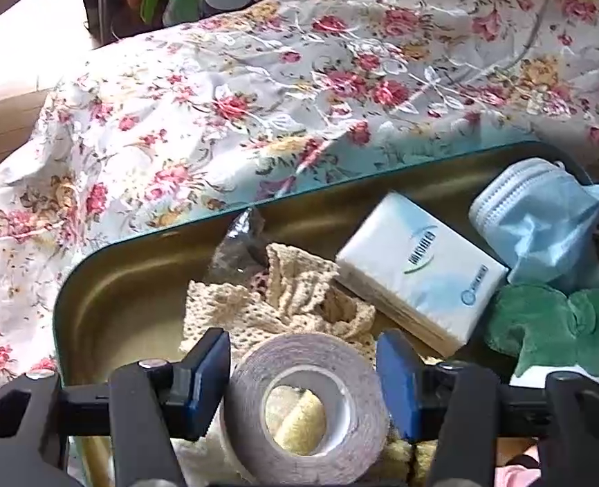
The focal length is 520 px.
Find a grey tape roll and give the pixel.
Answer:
(308, 405)

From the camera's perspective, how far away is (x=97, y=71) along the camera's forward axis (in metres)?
0.35

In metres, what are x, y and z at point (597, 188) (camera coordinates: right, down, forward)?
(0.169, -0.029, 0.255)

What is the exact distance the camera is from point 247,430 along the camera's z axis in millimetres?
124

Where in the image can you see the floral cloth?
(441,60)

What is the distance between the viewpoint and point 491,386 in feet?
0.30

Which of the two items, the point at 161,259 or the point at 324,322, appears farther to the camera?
the point at 161,259

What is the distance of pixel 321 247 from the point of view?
0.873ft

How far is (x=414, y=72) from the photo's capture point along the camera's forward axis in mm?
348

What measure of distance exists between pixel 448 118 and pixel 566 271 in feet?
0.40

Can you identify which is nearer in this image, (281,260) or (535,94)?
(281,260)

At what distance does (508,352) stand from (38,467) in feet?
0.72

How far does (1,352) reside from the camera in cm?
28.4

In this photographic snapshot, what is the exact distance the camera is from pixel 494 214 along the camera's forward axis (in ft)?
0.83

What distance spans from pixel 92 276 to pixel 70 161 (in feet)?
0.48

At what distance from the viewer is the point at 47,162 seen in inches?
13.21

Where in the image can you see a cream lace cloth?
(274,294)

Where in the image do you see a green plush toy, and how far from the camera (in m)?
(559, 330), 0.214 m

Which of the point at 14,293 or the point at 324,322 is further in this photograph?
the point at 14,293

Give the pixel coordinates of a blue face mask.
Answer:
[539,219]

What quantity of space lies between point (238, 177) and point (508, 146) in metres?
0.15

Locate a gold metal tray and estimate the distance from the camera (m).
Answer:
(95, 315), 0.237 m

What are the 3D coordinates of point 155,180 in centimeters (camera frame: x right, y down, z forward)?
(-8.3, -3.6, 28.8)
